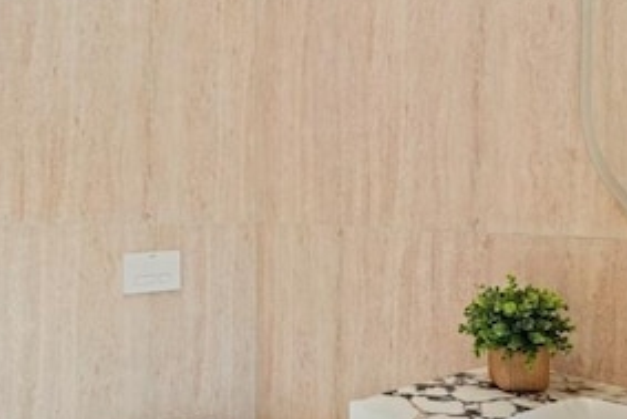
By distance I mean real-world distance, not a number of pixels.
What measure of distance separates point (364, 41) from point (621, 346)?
1.09 m

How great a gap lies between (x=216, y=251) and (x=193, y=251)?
9 cm

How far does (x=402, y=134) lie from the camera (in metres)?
1.72

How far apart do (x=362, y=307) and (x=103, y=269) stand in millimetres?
868

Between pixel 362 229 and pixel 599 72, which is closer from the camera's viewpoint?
pixel 599 72

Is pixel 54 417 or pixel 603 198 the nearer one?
pixel 603 198

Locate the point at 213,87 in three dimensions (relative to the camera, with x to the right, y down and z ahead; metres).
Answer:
(-0.36, -0.45, 2.29)

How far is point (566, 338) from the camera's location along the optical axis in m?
1.24

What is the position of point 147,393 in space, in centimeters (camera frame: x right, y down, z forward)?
(-57, 64, 217)

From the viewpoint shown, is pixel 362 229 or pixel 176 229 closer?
pixel 362 229

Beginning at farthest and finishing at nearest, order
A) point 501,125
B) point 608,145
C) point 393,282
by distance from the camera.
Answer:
point 393,282, point 501,125, point 608,145

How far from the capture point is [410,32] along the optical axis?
1683 millimetres

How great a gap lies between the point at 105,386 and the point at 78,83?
1.00 meters

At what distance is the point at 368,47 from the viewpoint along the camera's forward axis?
5.98 feet

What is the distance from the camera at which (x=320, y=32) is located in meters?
2.02

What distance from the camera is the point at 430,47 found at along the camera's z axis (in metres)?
1.62

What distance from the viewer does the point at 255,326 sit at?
2.38m

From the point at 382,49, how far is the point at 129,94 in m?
0.88

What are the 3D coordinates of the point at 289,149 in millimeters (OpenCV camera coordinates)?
(-84, -208, 2167)

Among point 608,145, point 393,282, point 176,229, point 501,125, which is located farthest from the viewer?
point 176,229

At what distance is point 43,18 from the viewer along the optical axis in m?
1.94

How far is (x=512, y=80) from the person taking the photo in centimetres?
142

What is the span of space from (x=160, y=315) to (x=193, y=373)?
0.25 meters
